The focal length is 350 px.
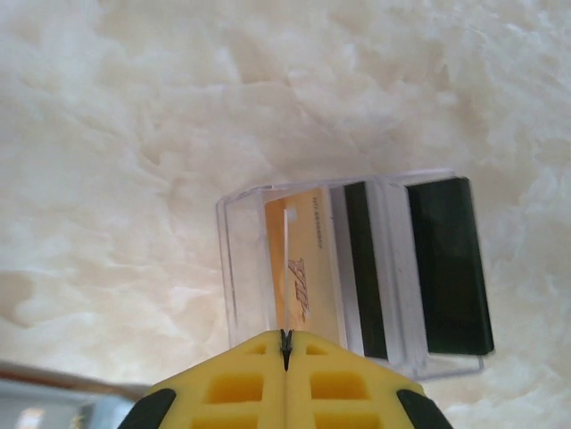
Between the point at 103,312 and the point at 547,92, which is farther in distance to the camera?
the point at 547,92

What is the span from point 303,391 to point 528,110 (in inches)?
12.13

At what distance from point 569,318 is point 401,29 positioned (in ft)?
0.826

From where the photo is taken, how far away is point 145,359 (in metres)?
0.194

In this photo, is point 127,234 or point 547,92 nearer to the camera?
point 127,234

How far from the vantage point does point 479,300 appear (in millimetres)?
165

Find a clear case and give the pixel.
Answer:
(235, 268)

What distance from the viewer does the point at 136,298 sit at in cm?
19.6

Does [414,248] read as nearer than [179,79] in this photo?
Yes

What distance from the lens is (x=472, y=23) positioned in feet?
0.891

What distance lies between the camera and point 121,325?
0.193 meters

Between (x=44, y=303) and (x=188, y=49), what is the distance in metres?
0.169

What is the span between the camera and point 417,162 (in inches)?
9.72

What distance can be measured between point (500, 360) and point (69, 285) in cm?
28.4

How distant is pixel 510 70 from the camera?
27.6 centimetres

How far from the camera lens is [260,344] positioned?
82 mm

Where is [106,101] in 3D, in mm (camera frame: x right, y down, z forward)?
(-105, -68, 203)

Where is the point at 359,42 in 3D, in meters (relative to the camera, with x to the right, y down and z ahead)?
(0.052, -0.124, 0.246)
